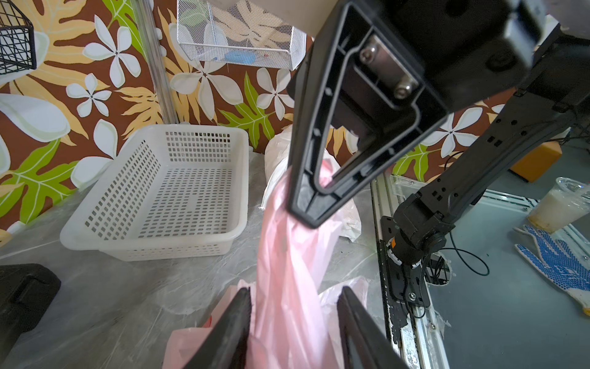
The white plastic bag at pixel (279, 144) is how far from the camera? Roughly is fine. 47 cm.
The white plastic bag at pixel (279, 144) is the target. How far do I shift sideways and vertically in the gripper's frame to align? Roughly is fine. 3 cm left and 5 cm down.
